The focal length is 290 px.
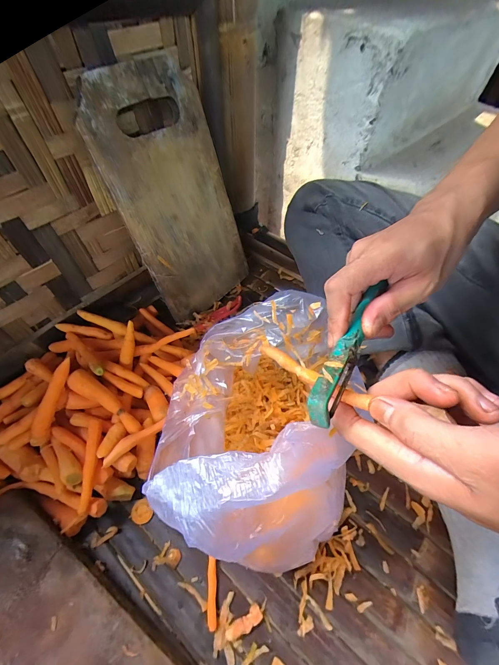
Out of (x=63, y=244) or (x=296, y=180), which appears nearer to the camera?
(x=63, y=244)

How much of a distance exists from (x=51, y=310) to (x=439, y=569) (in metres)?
0.507

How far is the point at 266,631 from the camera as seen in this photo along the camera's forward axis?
24.9 centimetres

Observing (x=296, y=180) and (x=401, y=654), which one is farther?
(x=296, y=180)

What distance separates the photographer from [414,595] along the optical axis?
261 mm

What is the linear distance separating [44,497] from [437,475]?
1.130 ft

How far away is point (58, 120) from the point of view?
0.283 meters

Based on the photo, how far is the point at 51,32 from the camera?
25.4 cm

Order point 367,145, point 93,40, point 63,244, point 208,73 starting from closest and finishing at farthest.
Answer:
point 93,40, point 63,244, point 208,73, point 367,145

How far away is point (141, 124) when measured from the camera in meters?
0.344

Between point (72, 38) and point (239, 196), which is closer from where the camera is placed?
point (72, 38)

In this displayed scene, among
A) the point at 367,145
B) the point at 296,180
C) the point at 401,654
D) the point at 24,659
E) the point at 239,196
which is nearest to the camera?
the point at 24,659

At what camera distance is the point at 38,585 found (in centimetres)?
24.4

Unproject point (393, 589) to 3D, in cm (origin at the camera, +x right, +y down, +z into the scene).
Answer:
(13.0, 23.2, 26.5)

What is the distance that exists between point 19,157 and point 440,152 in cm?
111.2

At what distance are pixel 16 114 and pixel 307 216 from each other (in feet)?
1.085

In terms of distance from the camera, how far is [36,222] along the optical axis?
0.311m

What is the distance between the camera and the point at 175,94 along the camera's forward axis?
0.335m

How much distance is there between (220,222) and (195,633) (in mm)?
449

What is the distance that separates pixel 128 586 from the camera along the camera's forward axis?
0.268 m

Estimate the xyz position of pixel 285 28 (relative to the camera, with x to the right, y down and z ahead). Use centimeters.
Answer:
(8.9, -74.5, 71.9)

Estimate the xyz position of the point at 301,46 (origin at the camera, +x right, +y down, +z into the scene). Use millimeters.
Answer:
(128, -701, 719)

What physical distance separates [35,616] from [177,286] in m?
0.343
